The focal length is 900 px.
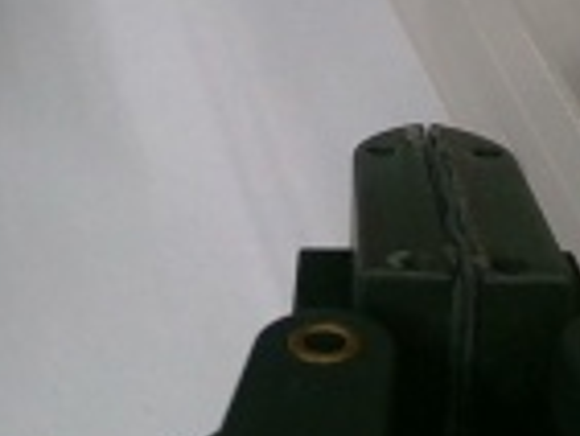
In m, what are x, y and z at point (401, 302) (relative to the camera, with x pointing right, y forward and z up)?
(0.010, 0.078, -0.007)

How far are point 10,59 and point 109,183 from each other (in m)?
0.047

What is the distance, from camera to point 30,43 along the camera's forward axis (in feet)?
0.779

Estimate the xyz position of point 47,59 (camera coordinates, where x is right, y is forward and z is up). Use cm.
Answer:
(-6.3, 23.4, 4.2)

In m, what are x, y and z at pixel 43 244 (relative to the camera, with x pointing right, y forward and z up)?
(-0.058, 0.218, -0.006)

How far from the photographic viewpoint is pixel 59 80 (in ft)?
0.761

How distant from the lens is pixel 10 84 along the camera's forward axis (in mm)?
234

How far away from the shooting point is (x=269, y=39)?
8.88 inches

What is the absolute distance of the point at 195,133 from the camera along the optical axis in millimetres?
220

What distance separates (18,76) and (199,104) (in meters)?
0.050

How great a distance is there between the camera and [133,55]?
9.08 inches

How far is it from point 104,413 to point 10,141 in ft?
0.241

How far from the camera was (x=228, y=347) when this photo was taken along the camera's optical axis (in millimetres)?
202

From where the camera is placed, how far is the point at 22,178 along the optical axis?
0.224 m

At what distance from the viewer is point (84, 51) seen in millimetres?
234
